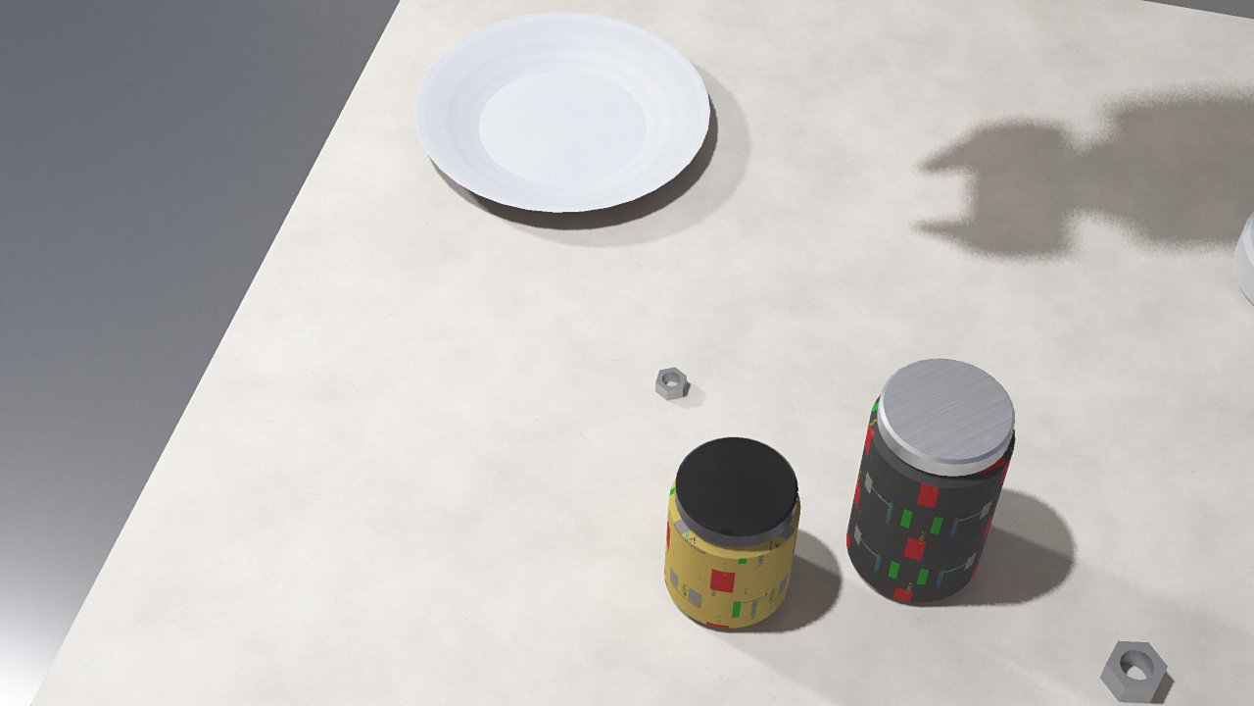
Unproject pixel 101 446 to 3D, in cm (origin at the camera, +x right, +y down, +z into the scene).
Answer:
(-56.7, 10.1, 193.1)

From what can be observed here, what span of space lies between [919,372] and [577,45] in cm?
51.1

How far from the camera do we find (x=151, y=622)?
3.598 feet

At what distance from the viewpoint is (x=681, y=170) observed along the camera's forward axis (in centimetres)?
132.8

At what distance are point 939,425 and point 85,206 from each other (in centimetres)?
143.0

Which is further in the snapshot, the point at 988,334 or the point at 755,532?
the point at 988,334

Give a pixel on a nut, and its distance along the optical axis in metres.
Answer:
(1138,659), 1.084 metres

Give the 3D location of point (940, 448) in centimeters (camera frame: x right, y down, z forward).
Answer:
(17.8, 5.4, 101.1)

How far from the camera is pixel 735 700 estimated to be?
1070 millimetres

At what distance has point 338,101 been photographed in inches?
90.28

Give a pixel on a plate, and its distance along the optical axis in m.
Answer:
(561, 112), 1.395 m

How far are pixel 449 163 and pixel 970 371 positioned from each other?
0.464 meters

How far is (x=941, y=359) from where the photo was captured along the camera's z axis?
1.054 metres

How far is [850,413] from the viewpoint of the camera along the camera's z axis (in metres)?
1.213

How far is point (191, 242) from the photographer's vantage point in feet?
6.982

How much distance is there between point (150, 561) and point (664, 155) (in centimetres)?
48.8

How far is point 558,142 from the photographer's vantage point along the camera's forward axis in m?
1.373

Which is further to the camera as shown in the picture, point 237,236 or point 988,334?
point 237,236

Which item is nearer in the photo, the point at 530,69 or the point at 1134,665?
the point at 1134,665
